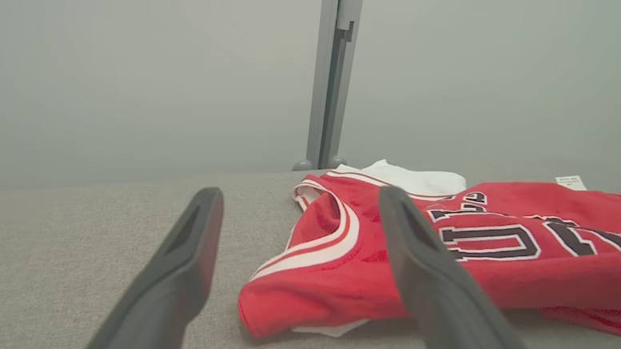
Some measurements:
the spot at x=37, y=131 depth: 565 mm
depth reading for the spot at x=256, y=234: 323 mm
the spot at x=9, y=7 depth value: 476 mm
greater camera distance (the spot at x=44, y=310, the spot at x=36, y=65): The spot at x=36, y=65
the spot at x=288, y=185 z distance from camera: 407 mm
camera depth of the spot at x=197, y=107: 632 mm
Euclidean the spot at x=288, y=185–the spot at x=44, y=310: 230 mm
